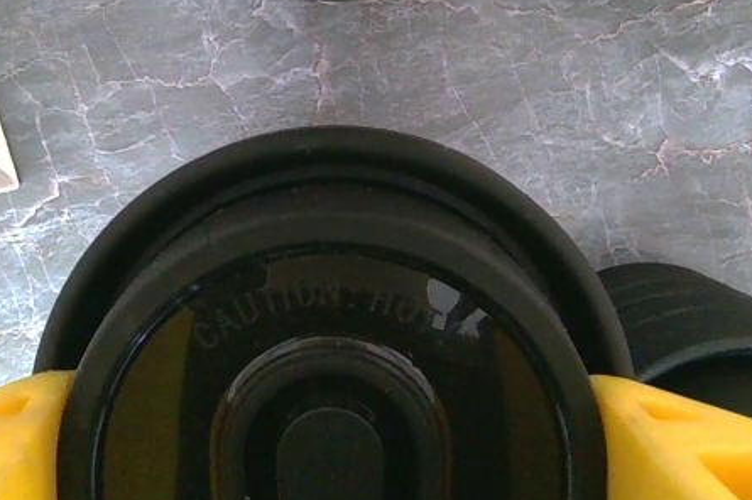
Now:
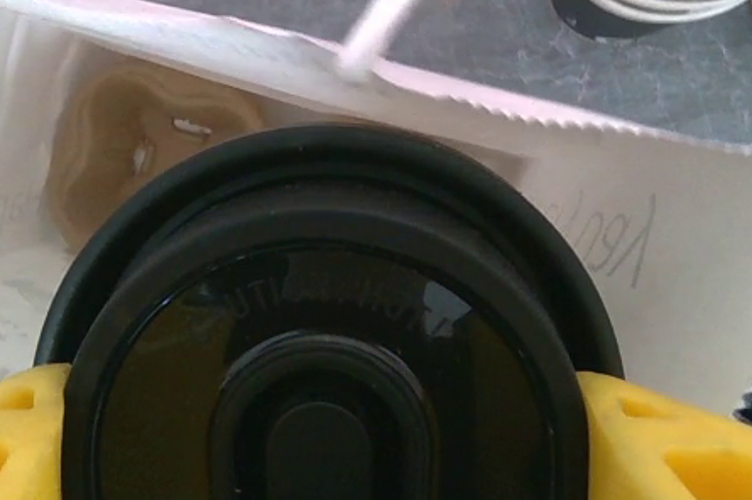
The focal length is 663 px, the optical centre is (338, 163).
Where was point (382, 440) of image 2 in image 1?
moved
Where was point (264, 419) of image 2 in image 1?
moved
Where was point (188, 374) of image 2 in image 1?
moved
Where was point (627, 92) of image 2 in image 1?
[396, 80]
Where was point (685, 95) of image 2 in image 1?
[489, 72]
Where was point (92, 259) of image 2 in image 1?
on the gripper
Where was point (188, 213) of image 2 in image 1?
on the gripper
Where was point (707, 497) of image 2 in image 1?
on the gripper
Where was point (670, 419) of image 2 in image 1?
on the gripper
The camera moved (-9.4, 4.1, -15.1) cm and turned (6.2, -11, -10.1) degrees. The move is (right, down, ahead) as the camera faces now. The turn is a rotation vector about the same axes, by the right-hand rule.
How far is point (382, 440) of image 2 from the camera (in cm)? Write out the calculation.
In image 1: it moved, so can't triangulate
Depth: about 8.2 cm
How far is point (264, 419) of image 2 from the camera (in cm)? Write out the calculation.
In image 1: it moved, so can't triangulate
Depth: about 8.3 cm
